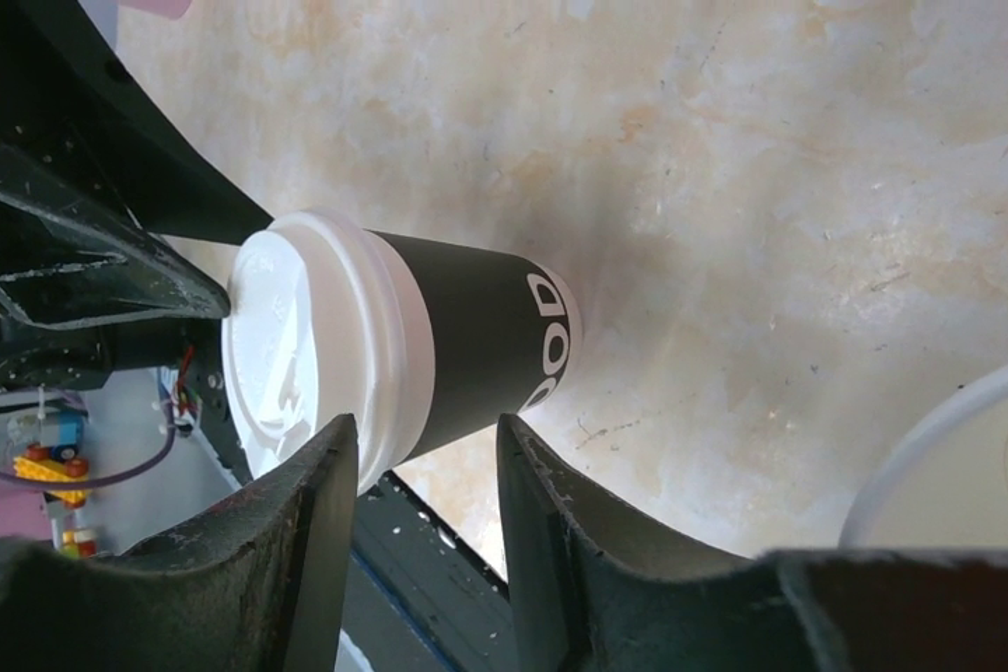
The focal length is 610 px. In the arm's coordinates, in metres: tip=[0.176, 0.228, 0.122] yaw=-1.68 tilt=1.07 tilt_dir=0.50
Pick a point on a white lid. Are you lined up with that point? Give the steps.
White lid: at (948, 496)
Where the gripper would land, going straight down: (646, 382)
Error right in the picture: about 0.090 m
Error up in the picture: about -0.021 m
Picture right, in the arm's axes = (cos(yaw), sin(yaw)) = (cos(-1.68), sin(-1.68)) = (-0.109, -0.994)
Picture up, in the arm's axes = (-sin(yaw), cos(yaw)) = (0.994, -0.109)
Move = error right * picture right + error up * picture up = 0.090 * (-0.109, -0.994) + (-0.021) * (0.994, -0.109) = (-0.031, -0.087) m
New position = tip + move = (0.176, 0.228) + (-0.031, -0.087) = (0.145, 0.141) m
Distance to move = sqrt((-0.031)^2 + (-0.087)^2) = 0.092 m
Lined up (within 0.02 m)? 0.092 >= 0.02, so no
